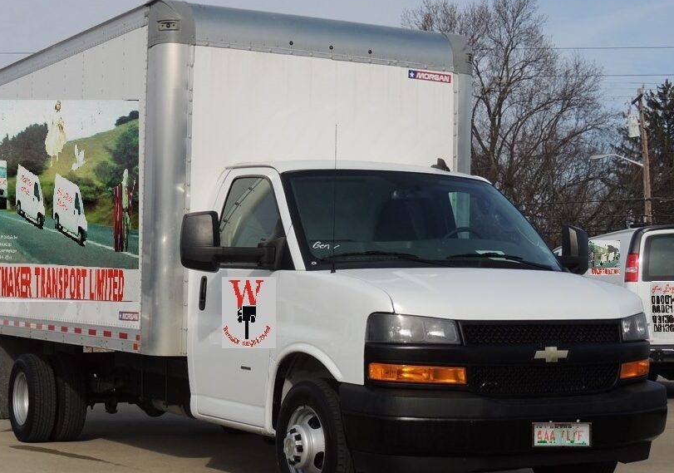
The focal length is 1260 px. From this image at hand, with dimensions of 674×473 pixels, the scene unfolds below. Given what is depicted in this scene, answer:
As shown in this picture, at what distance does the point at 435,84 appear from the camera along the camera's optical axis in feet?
32.3

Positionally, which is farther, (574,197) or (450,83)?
(574,197)

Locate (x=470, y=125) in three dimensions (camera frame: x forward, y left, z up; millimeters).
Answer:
(10273, -1094, 911)

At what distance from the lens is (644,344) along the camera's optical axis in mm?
7478

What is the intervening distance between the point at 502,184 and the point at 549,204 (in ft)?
6.47

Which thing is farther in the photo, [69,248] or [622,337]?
[69,248]

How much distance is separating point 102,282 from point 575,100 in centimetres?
4197

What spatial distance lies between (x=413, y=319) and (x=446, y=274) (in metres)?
0.60

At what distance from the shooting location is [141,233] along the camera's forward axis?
8.99 metres

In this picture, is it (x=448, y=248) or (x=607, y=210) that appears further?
(x=607, y=210)

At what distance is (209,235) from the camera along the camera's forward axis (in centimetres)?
777

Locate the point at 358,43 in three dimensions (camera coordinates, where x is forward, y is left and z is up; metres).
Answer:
(9.51, -0.16, 1.46)

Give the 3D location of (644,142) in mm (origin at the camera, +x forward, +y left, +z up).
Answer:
(43398, -10625, 3245)

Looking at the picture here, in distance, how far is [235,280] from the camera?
8.14m

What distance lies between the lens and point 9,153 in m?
11.1

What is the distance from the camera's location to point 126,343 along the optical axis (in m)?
9.15

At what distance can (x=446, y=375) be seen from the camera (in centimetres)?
678

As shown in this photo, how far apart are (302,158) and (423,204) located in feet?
3.84

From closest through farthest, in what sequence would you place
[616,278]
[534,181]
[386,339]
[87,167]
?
[386,339] < [87,167] < [616,278] < [534,181]

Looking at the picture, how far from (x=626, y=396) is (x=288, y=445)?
1.99m

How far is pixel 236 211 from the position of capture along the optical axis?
338 inches

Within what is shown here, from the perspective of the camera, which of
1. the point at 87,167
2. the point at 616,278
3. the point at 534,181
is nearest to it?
the point at 87,167

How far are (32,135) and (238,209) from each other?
299cm
